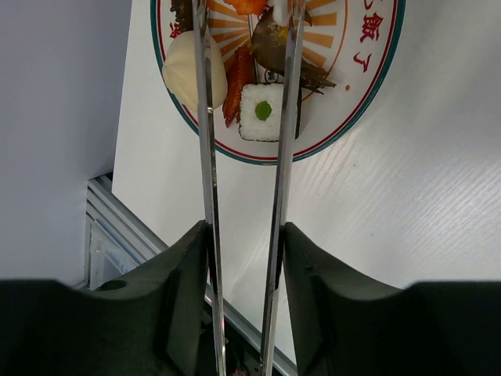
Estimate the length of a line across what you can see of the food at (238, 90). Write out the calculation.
Actual size ≈ 5.4 cm
Opposite edges: (234, 118), (245, 46)
Size in pixels = √((245 − 234)² + (118 − 46)²) = 73 px
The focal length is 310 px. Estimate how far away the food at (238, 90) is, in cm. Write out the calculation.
Distance from the camera = focal length × actual size ÷ size in pixels = 310 × 5.4 ÷ 73 = 22.9 cm
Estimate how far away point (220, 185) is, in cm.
31.3
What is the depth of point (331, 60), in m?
0.204
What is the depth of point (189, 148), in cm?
32.1
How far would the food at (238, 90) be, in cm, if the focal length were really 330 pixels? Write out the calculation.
Distance from the camera = focal length × actual size ÷ size in pixels = 330 × 5.4 ÷ 73 = 24.4 cm
